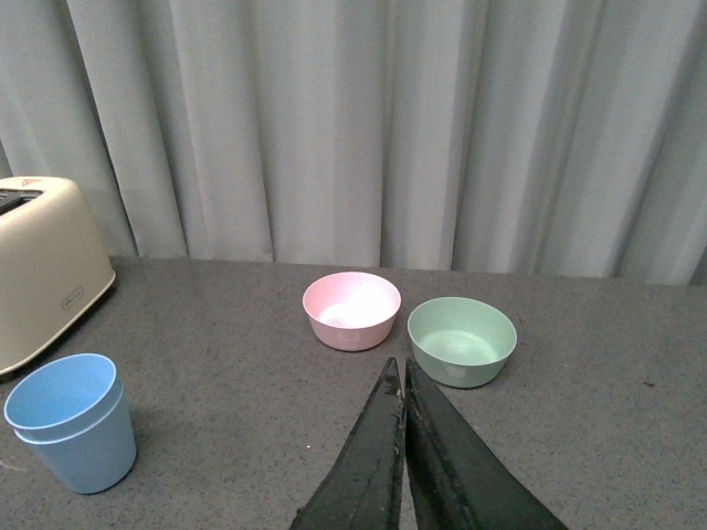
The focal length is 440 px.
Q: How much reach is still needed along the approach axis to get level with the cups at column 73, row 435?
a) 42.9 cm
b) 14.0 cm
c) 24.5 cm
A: b
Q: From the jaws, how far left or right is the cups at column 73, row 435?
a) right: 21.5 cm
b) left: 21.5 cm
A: b
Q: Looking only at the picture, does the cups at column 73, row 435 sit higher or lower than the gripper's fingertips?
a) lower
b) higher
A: a
